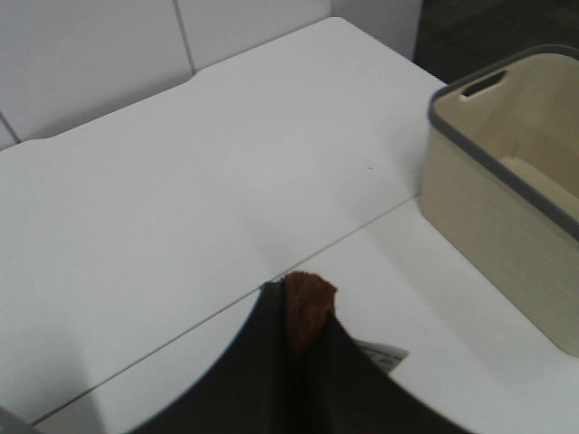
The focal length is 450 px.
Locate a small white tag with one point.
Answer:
(380,355)

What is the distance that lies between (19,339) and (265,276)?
0.369 metres

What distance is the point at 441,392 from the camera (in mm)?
554

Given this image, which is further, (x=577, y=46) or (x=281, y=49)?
(x=577, y=46)

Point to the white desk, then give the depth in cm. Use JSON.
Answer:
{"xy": [182, 190], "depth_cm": 82.2}

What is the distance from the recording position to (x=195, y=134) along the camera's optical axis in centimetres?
92.3

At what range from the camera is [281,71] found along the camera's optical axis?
3.410ft

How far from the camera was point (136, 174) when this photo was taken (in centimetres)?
86.0

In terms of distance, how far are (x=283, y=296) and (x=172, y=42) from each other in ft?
3.420

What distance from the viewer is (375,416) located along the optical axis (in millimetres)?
62

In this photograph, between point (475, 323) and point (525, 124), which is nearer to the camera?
point (475, 323)

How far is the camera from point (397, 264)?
2.218 feet

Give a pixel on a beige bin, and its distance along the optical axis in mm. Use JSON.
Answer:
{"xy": [507, 208], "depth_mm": 538}

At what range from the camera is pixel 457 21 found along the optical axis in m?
2.584

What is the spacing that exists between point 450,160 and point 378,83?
42.6 centimetres

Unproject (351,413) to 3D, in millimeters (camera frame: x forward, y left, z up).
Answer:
(63, -9, -30)

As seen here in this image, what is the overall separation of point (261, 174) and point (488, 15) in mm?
2351

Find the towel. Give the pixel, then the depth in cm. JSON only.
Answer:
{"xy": [308, 316], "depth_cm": 9.6}

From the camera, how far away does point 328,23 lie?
3.809 ft

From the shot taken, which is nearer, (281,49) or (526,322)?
(526,322)

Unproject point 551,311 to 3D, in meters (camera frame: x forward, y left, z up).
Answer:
(0.554, -0.324, -0.140)
